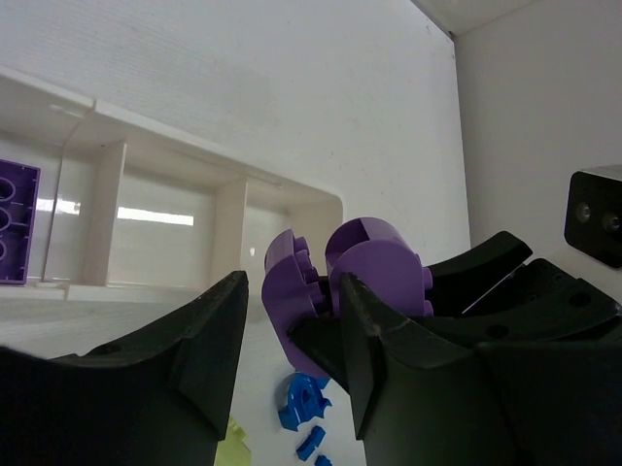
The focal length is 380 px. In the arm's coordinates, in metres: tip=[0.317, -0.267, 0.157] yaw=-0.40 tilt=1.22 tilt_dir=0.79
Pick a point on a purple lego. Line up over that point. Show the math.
Purple lego: pixel (17, 179)
Going straight down, the gripper lands at: (294, 279)
Gap right in the picture ≈ -0.076 m
Gap up in the picture ≈ 0.055 m
Picture right, in the arm's axes = (cos(yaw), sin(yaw)) = (cos(-0.40), sin(-0.40)) = (0.921, -0.389)
Picture up, in the arm's axes = (-sin(yaw), cos(yaw)) = (0.389, 0.921)
Move = gap right × picture right + gap up × picture up = -0.076 × (0.921, -0.389) + 0.055 × (0.389, 0.921) = (-0.049, 0.080) m
Goal = tip + move = (0.317, -0.267) + (-0.049, 0.080) = (0.268, -0.187) m
Length of the move = √((-0.049)² + 0.080²) = 0.094 m
Lined up before the move (within 0.02 m)? 0.094 ≥ 0.02, so no
